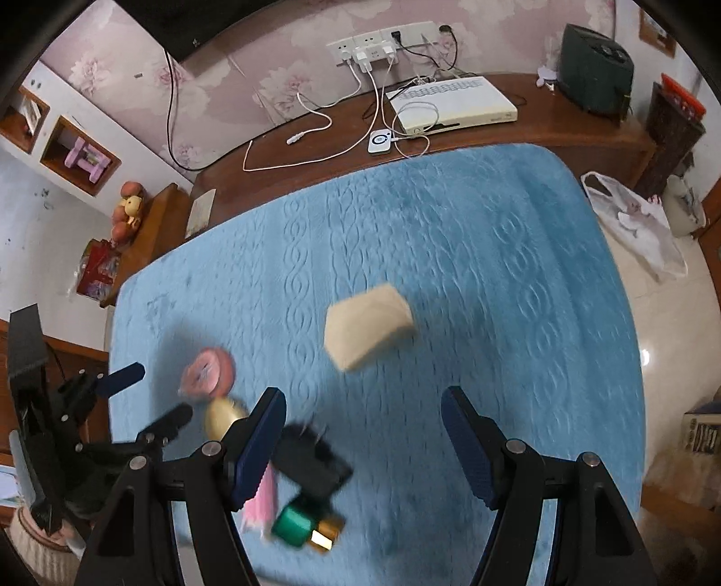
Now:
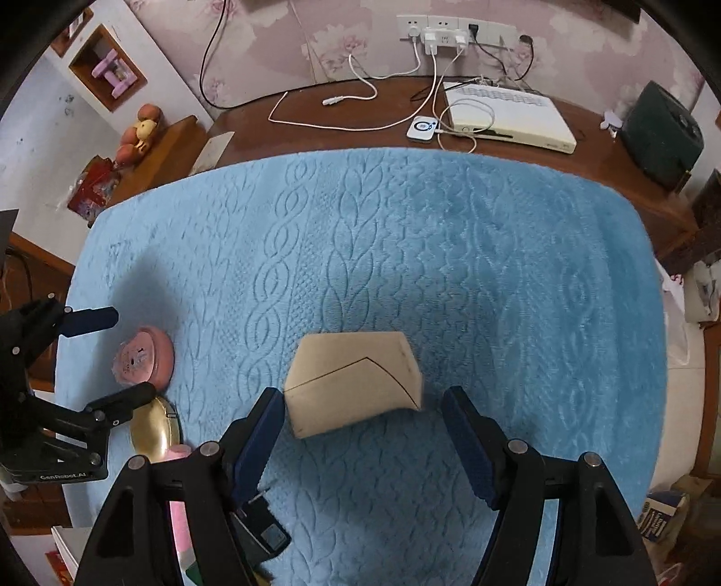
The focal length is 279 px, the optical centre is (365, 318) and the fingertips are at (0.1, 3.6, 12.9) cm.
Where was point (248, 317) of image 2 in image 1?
[286, 312]
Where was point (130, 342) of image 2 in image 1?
[194, 363]
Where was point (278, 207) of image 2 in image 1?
[286, 235]
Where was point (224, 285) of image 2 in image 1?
[262, 299]
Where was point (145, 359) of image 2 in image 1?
[211, 370]
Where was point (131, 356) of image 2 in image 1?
[197, 373]
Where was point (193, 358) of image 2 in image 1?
[249, 357]
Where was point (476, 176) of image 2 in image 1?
[416, 173]
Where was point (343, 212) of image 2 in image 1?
[333, 226]
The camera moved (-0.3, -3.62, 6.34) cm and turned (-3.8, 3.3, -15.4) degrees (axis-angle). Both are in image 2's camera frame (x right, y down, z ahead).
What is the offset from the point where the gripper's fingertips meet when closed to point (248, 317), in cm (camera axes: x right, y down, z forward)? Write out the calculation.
Same point in image 1: (286, 312)
Lens distortion: small
Corrected for the turn = (286, 312) rotated by (3.8, -3.3, 15.4) degrees = (275, 270)
Shift in y = 270 - 317 = -47 px
Pixels from centre = 270 - 318 = -48 px
Depth = (focal length · move down - pixels from centre · move ahead) / shift = (279 · (-3.62) - (-48) · 6.34) / (-47) = (-1009.98 - (-304.32)) / (-47) = -705.66 / (-47) = 15.0 cm
Right of the camera ≈ -6.7 cm
Down from the camera ≈ 0.0 cm
Offset = (right, down, depth) - fingertips = (-6.7, 0.0, 15.0) - (0.1, 3.6, 12.9) = (-6.8, -3.6, 2.1) cm
Between the fingers? no
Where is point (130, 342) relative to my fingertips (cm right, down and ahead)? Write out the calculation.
Same point in image 1: (194, 363)
Lens distortion: too large to triangulate
Depth by eye ≈ 15.1 cm
Right of the camera ≈ -17.3 cm
Down from the camera ≈ 1.8 cm
Offset = (right, down, depth) - fingertips = (-17.3, 1.8, 15.1) - (0.1, 3.6, 12.9) = (-17.4, -1.8, 2.2) cm
Between the fingers? no
